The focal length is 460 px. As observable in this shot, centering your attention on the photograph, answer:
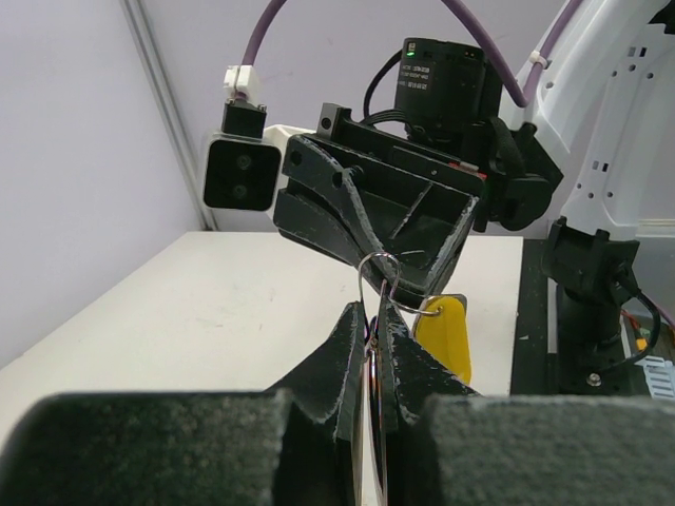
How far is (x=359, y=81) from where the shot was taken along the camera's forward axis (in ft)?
2.57

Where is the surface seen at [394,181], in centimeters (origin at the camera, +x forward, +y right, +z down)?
(22.7, 2.9, -3.5)

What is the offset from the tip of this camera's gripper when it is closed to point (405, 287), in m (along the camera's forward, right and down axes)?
(0.013, 0.011, -0.008)

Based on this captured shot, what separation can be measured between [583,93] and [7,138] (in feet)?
2.45

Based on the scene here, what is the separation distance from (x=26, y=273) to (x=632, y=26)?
32.31 inches

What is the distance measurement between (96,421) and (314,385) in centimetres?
5.1

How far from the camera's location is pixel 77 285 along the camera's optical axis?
797mm

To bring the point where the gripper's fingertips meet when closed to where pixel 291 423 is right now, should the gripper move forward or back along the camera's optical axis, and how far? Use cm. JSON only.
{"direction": "back", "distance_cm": 11.2}

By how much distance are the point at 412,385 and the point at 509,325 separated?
53.3 centimetres

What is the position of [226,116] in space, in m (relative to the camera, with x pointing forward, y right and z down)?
(0.268, -0.063, -0.078)

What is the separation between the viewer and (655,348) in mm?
482

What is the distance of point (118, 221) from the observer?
33.93 inches

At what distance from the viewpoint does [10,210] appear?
700 mm

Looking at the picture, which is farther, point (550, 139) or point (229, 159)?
point (550, 139)

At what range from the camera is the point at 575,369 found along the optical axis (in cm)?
47.3

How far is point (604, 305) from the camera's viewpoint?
46.0 centimetres

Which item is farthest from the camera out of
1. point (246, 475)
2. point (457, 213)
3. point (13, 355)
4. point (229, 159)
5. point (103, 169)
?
point (103, 169)

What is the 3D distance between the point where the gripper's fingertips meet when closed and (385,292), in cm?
1.9

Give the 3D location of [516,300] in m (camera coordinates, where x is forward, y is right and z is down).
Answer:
(0.606, 0.246, 0.066)

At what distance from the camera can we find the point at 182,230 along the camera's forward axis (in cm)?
100.4

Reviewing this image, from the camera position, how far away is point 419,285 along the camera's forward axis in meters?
0.16

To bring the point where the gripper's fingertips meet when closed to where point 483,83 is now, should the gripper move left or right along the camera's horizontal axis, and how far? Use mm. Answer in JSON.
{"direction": "right", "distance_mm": 84}

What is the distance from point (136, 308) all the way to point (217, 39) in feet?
1.60

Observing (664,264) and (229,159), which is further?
(664,264)

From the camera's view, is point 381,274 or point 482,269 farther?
point 482,269

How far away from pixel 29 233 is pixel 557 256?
741 mm

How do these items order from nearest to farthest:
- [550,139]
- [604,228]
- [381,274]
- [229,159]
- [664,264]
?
[381,274]
[229,159]
[550,139]
[604,228]
[664,264]
